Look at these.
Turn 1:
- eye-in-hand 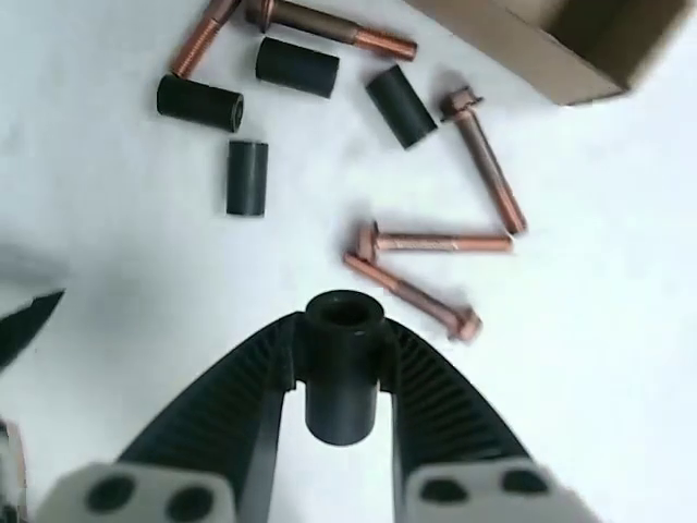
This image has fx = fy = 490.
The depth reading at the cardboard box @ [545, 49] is 17.9 centimetres.
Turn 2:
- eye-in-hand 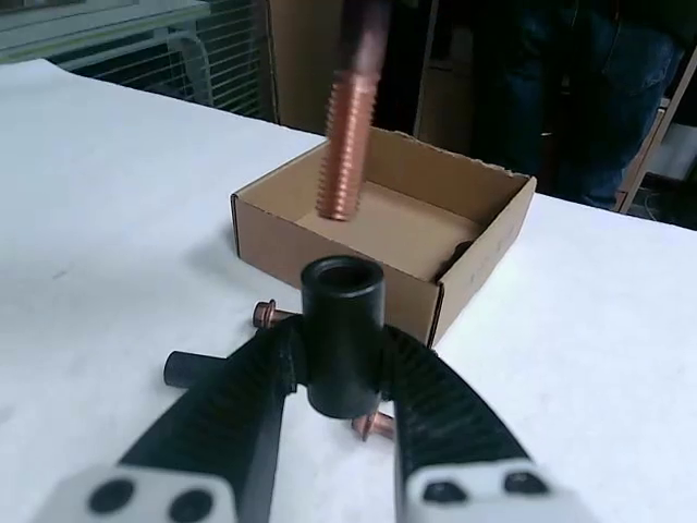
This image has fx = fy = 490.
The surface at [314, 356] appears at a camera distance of 13.0 centimetres.
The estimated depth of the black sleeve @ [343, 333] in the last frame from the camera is 12.4 centimetres.
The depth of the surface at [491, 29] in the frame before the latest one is 18.9 centimetres.
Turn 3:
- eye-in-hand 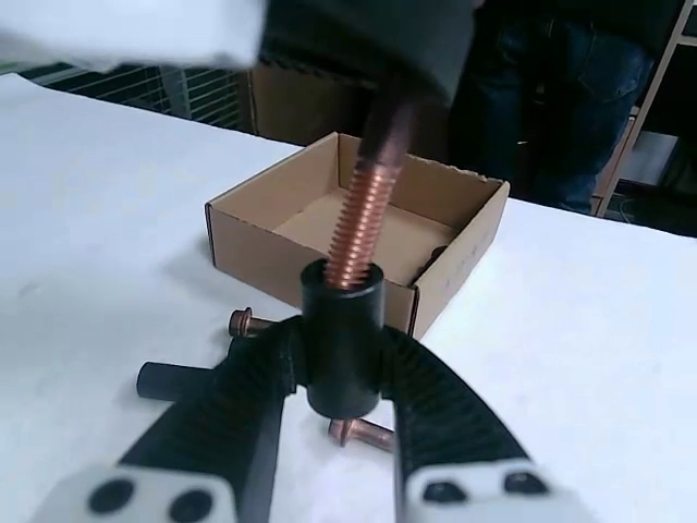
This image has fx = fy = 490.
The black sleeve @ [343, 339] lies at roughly 12.4 centimetres from the camera.
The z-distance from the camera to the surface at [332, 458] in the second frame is 23.7 centimetres.
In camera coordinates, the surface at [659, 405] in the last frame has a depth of 28.6 centimetres.
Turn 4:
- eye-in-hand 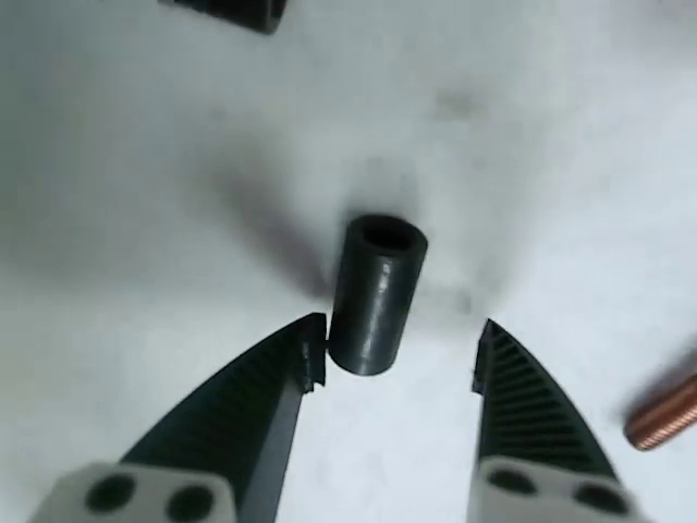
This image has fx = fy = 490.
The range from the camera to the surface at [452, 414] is 17.5 centimetres.
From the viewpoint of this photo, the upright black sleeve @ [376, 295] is 13.0 centimetres away.
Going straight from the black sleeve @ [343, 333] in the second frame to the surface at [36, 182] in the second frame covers 40.2 centimetres.
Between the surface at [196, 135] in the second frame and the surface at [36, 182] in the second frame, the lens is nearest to the surface at [36, 182] in the second frame.
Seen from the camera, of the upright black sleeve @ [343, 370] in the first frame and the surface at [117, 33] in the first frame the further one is the surface at [117, 33] in the first frame.
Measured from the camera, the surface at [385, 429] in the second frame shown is 24.8 centimetres away.
